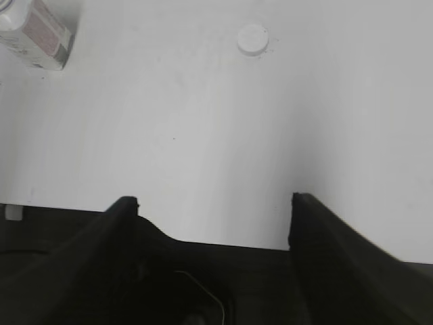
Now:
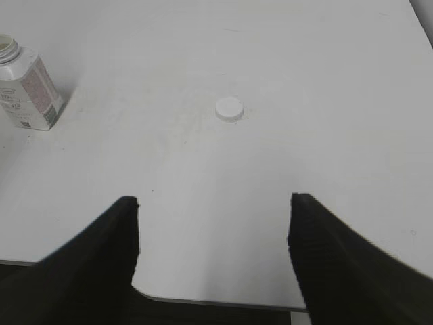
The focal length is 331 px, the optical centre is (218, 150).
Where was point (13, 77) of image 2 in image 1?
[13, 27]
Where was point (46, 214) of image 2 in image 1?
[75, 163]
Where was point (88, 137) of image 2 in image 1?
[104, 78]
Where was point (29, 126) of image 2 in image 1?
[41, 67]
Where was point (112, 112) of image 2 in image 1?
[124, 46]
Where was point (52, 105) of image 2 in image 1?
[60, 44]
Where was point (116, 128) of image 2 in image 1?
[130, 66]
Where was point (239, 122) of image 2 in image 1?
[262, 58]
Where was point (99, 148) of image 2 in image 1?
[116, 91]
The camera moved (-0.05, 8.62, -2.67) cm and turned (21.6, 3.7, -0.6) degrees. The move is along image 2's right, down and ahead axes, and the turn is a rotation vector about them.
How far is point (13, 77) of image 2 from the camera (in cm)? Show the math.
Same point in image 1: (13, 27)
Lens distortion: small
With the camera's turn undone = (13, 27) rotated by (-21.6, -3.7, 0.6) degrees = (-2, 153)
Parallax in y = 153 - 77 = 76 px
Pixels from centre = 153 - 150 = 3 px
Depth = (focal length × move down - pixels from centre × move ahead) / parallax = (331 × 8.62 - 3 × (-2.67)) / 76 = (2853.22 - (-8.01)) / 76 = 2861.23 / 76 = 37.6 cm
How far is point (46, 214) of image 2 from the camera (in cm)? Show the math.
Same point in image 1: (75, 163)
Lens distortion: small
With the camera's turn undone = (75, 163) rotated by (-21.6, -3.7, 0.6) degrees = (33, 297)
Parallax in y = 297 - 214 = 83 px
Pixels from centre = 297 - 150 = 147 px
Depth = (focal length × move down - pixels from centre × move ahead) / parallax = (331 × 8.62 - 147 × (-2.67)) / 83 = (2853.22 - (-392.49)) / 83 = 3245.71 / 83 = 39.1 cm
